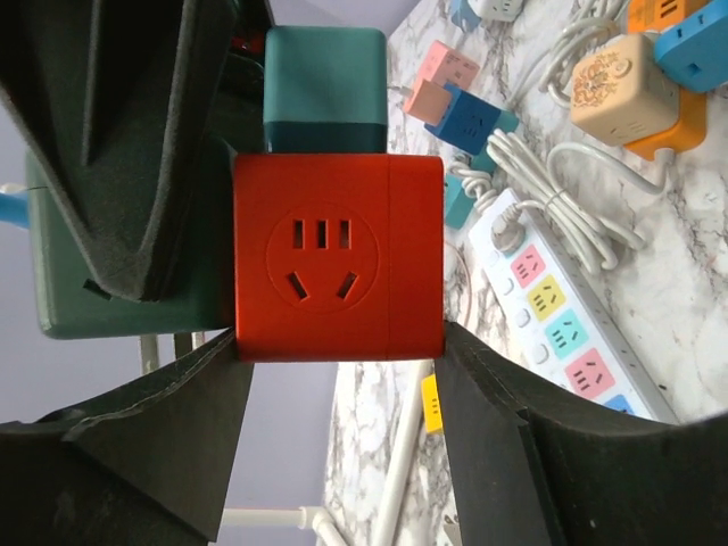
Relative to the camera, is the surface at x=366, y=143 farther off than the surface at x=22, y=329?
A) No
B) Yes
A
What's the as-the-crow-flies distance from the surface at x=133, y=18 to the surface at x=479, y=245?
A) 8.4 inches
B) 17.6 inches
B
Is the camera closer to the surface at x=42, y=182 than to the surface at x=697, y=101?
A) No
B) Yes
B
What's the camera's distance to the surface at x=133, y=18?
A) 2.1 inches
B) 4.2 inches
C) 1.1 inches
B
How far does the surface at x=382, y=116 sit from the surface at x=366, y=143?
0.4 inches
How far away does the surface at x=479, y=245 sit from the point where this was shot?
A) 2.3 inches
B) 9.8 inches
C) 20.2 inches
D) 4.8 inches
C
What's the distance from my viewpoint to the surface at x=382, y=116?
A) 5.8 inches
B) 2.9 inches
A
